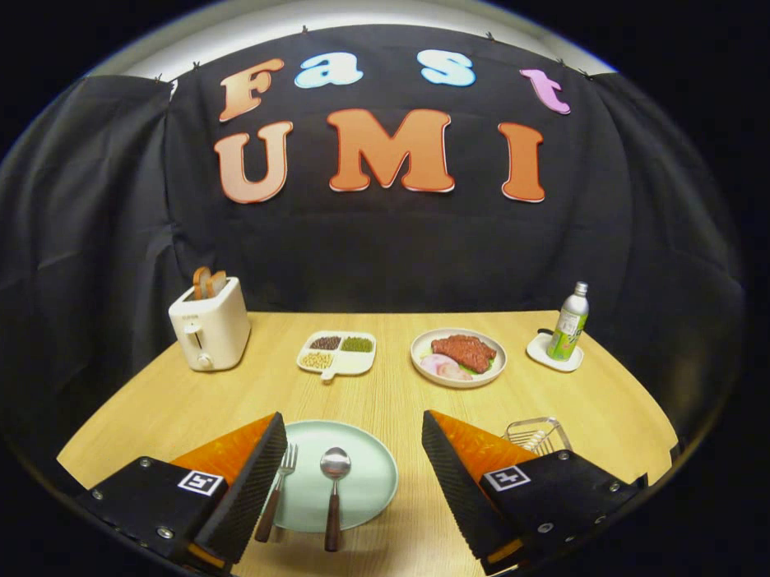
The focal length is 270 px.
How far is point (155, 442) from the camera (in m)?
0.292
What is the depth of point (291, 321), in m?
0.753
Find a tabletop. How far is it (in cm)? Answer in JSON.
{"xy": [396, 386], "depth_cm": 46.0}
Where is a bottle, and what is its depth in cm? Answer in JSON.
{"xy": [569, 322], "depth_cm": 40.6}
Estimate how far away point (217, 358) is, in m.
0.489
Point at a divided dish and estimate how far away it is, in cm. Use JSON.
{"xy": [336, 355], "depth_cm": 54.1}
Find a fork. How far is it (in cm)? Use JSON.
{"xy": [273, 500], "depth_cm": 22.8}
